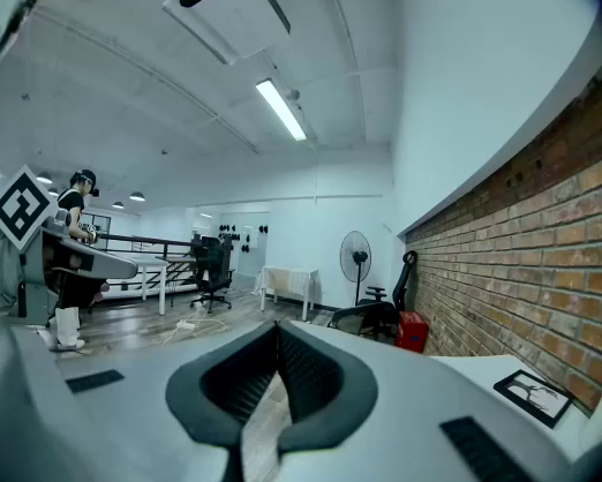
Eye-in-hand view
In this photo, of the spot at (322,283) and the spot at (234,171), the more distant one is the spot at (234,171).
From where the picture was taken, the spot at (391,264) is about 2.65 metres away.
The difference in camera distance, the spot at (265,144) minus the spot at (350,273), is 0.62 metres.
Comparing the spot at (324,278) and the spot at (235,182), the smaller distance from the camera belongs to the spot at (324,278).
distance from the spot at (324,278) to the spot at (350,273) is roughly 0.49 metres
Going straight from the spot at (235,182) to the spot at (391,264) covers 3.62 metres.
